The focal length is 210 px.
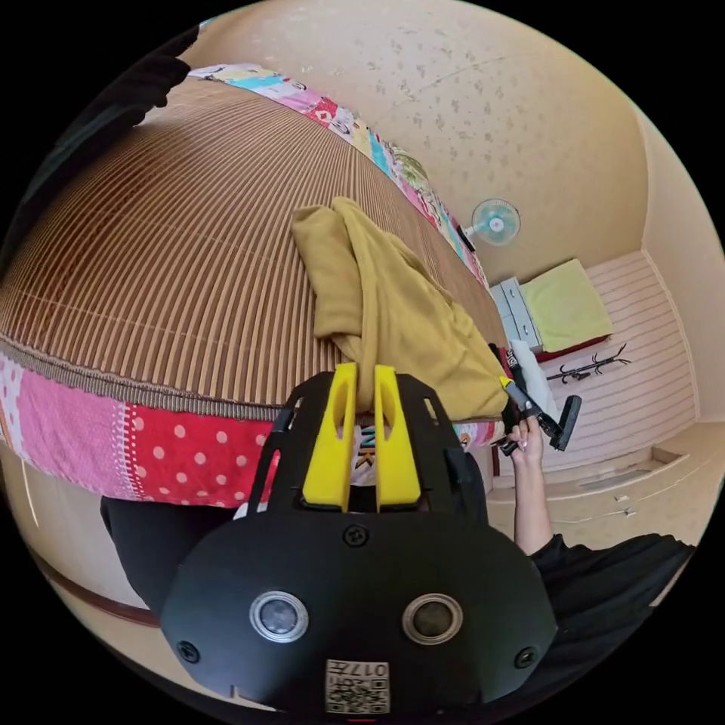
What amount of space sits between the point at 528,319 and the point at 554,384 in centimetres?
104.2

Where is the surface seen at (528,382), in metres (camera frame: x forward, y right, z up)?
(0.926, 0.846, -0.067)

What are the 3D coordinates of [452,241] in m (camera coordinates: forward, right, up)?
(1.298, 0.620, 0.918)

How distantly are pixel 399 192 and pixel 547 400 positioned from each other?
1.287 metres

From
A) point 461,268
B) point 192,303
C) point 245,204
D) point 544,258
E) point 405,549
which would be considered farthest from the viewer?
point 544,258

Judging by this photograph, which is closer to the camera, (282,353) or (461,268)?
(282,353)

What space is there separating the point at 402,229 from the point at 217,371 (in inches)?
28.68

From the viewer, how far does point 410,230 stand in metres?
0.706

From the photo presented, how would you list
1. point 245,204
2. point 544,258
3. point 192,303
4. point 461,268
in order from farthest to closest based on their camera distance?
point 544,258 > point 461,268 > point 245,204 > point 192,303

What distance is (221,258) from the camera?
0.619ft

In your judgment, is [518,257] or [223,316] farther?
[518,257]

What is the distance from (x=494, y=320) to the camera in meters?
1.397

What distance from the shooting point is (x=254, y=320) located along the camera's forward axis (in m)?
0.203

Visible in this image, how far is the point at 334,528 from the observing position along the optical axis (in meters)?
0.048

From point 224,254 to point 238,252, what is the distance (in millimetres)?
18

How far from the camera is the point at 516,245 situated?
204.6 centimetres

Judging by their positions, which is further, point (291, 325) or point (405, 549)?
point (291, 325)

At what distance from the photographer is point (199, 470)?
0.460ft

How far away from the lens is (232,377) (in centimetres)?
17.2

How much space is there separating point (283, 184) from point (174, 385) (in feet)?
1.265

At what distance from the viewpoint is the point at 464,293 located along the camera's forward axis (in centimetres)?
99.3

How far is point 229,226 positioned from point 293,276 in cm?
11.3

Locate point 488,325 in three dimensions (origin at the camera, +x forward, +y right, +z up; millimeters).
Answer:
(1206, 777, 281)
